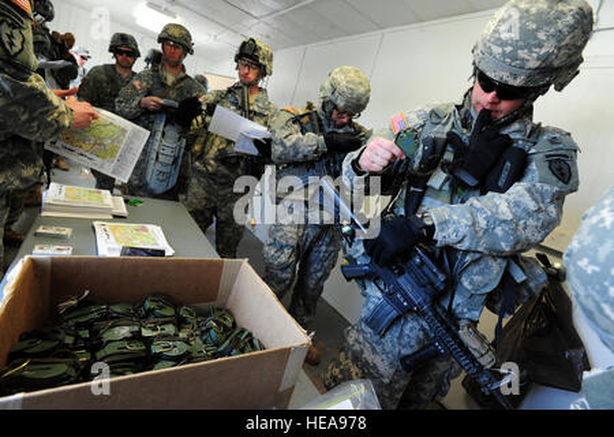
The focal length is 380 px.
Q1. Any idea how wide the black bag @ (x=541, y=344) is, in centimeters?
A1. approx. 45.6 centimeters

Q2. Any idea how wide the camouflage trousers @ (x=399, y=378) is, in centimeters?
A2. approx. 40.1 centimeters

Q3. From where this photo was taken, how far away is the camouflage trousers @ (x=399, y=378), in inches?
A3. approx. 48.8 inches

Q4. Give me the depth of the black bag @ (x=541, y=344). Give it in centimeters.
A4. approx. 142.7 centimeters

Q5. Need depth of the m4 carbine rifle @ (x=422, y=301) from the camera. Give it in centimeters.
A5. approx. 113.9 centimeters

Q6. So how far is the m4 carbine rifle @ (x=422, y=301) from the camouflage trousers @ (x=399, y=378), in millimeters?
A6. approx. 296 millimeters

